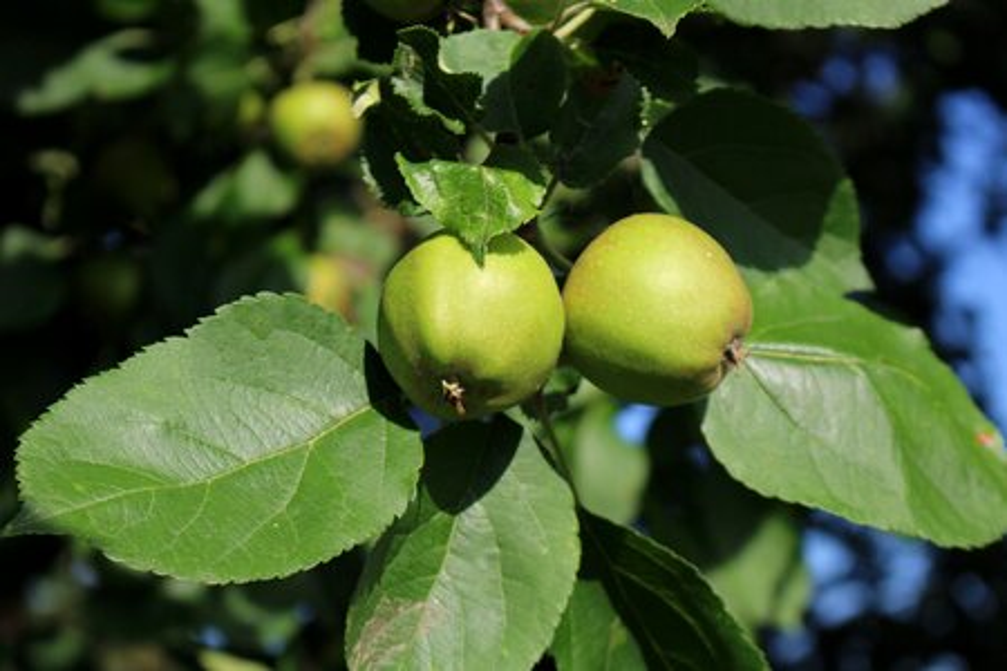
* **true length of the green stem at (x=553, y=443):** 26 millimeters
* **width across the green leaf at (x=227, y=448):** 52 millimeters
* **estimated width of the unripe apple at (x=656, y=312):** 40 millimeters
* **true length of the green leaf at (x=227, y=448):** 80 millimeters
